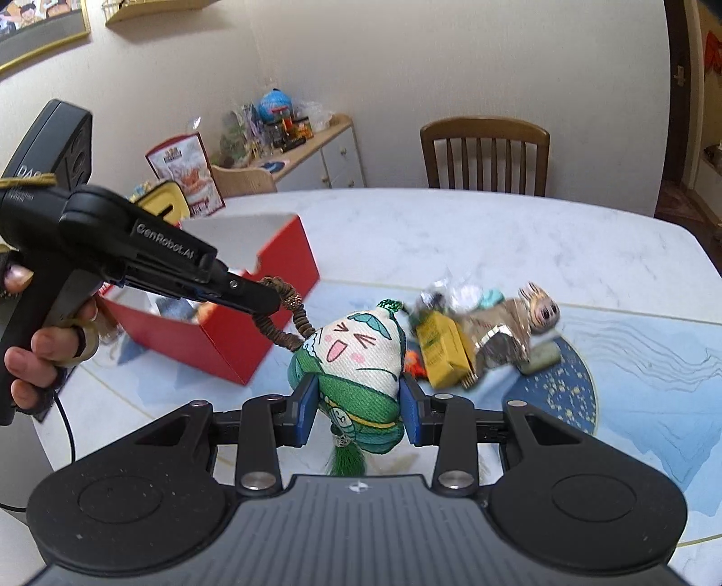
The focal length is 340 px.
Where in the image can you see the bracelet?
(289, 325)

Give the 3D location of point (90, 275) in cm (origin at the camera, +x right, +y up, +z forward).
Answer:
(-14.1, 1.4, 13.7)

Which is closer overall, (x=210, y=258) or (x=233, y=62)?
(x=210, y=258)

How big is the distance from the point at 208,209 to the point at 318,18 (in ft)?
2.854

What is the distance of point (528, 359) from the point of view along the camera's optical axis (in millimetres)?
295

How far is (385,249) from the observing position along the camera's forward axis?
0.524m

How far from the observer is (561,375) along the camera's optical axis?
298 millimetres

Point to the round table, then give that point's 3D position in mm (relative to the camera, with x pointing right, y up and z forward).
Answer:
[451,235], at (150, 105, 517)

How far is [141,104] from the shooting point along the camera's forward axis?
70.8cm

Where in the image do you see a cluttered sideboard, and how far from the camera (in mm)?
(293, 135), 1088 mm

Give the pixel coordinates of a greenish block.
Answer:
(542,356)

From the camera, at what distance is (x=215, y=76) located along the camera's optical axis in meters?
0.936

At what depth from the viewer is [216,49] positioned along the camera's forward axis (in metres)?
0.898

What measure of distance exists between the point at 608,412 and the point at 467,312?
190 millimetres

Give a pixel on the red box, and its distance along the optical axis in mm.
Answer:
(239, 340), 356 mm

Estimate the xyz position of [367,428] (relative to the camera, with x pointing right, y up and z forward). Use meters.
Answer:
(0.004, -0.050, 0.128)

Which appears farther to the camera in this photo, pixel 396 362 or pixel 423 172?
pixel 423 172

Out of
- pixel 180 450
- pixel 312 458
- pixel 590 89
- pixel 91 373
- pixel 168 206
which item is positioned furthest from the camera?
pixel 590 89

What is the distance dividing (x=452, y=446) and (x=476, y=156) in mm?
1208

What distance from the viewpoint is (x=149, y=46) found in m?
0.653

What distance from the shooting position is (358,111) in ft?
3.858

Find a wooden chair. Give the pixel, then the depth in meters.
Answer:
(485, 156), 1.058 meters

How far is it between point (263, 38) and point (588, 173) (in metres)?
1.393
